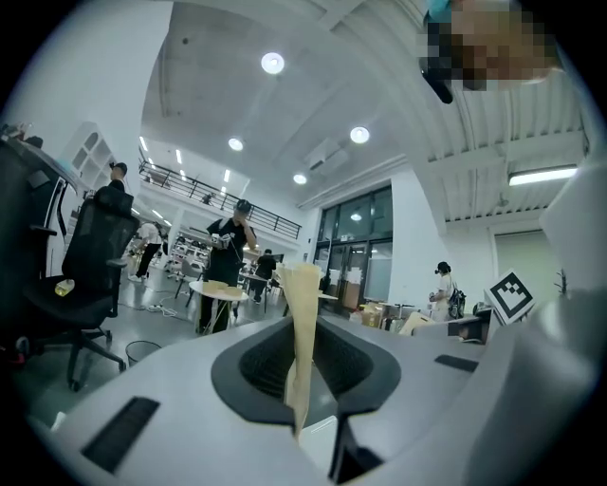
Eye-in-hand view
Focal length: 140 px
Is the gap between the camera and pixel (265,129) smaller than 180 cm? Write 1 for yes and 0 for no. 0
